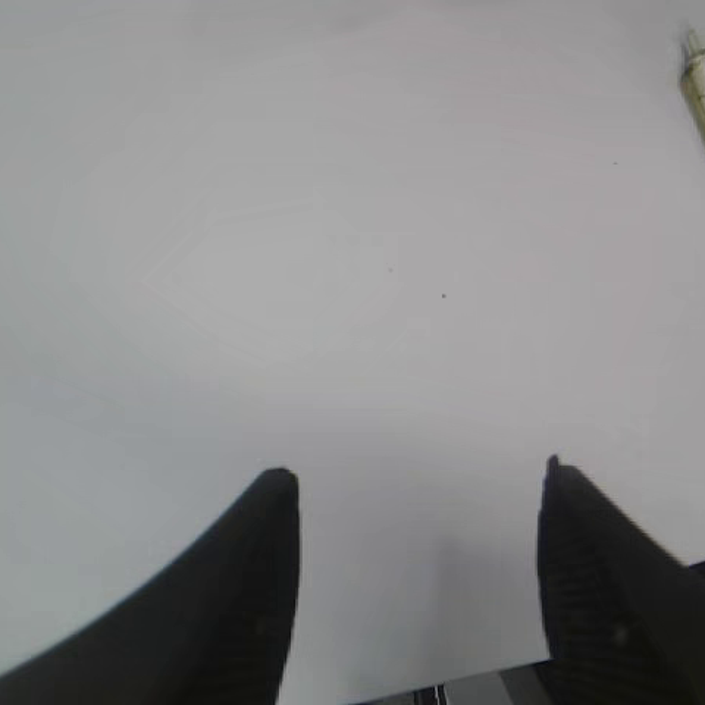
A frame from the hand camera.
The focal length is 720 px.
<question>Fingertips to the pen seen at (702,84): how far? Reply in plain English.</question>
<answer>From the end effector fingertips to the pen seen at (702,84) it is 27.3 centimetres.</answer>
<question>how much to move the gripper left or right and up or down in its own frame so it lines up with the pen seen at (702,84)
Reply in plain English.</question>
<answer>The in-plane displacement from the gripper axis to the pen seen at (702,84) amounts to 12.5 centimetres right and 5.8 centimetres up.</answer>
